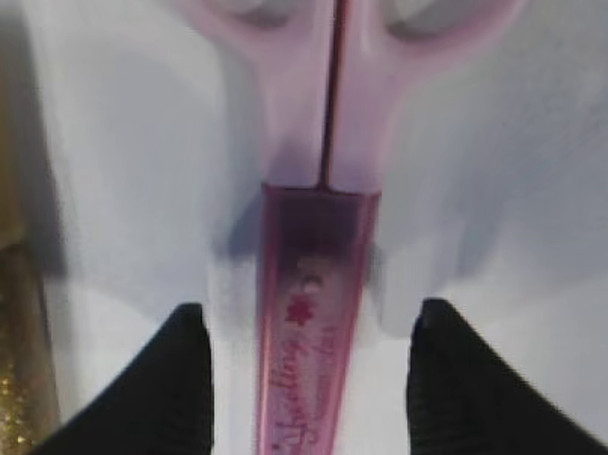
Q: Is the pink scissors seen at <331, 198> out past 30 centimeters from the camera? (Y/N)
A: N
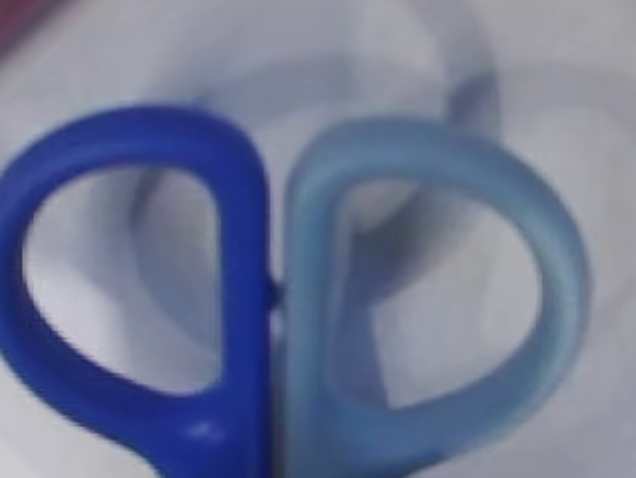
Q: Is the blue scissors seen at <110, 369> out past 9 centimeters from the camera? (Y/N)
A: Y
